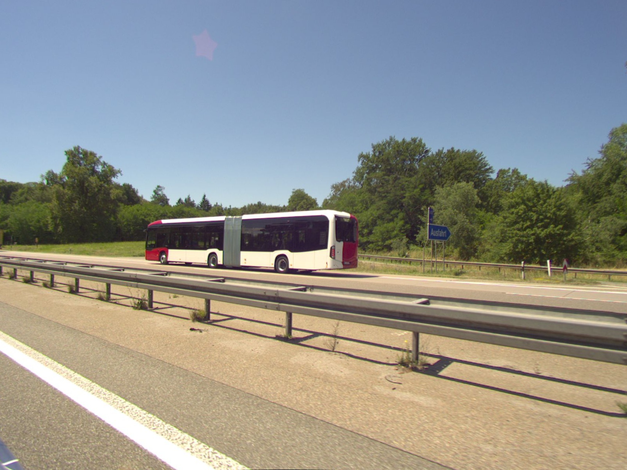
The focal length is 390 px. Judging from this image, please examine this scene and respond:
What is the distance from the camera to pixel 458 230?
47.4 meters

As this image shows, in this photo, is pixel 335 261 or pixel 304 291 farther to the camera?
pixel 335 261

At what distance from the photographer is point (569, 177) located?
55.8m

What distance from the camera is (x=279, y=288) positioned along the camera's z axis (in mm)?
13401

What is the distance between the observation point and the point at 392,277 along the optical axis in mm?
21478

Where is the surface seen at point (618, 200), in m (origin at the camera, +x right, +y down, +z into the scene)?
(37.44, -4.08, 50.64)

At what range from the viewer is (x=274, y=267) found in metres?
21.7

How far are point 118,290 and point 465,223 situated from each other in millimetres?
40917

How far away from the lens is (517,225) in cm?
3667

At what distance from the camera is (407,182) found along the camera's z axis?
78699mm

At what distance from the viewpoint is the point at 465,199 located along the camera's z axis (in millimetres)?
48235

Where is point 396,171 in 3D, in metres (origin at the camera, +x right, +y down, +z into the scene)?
(16.13, -12.00, 77.29)

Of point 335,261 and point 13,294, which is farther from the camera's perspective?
point 335,261

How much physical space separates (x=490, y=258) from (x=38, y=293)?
40352mm

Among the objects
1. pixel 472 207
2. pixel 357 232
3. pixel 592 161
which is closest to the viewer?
pixel 357 232

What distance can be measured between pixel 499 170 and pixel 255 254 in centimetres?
7173

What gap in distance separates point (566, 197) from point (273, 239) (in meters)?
27.1

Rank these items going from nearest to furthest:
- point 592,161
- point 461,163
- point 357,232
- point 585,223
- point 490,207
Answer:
point 357,232, point 585,223, point 592,161, point 461,163, point 490,207

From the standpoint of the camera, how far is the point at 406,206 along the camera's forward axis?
74.0m

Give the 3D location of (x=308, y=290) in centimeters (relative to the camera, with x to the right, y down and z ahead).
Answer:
(-16, 178, 1287)

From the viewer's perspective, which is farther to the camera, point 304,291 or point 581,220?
point 581,220

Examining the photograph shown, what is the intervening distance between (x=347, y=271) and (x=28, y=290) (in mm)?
12726

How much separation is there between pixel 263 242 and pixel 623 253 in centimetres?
3784
